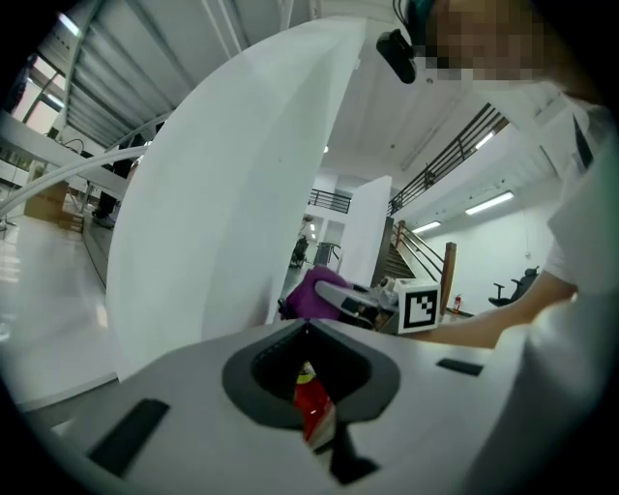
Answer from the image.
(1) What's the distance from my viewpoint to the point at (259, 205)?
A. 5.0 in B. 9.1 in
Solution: A
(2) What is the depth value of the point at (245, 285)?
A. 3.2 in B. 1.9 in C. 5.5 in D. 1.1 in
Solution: C
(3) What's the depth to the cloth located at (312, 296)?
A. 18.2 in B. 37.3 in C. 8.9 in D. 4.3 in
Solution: C
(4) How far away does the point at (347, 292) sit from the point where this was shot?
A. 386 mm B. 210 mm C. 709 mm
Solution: B
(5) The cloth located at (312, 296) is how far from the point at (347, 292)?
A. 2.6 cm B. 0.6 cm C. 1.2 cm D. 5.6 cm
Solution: D
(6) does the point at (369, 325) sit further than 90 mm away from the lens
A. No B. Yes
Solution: B
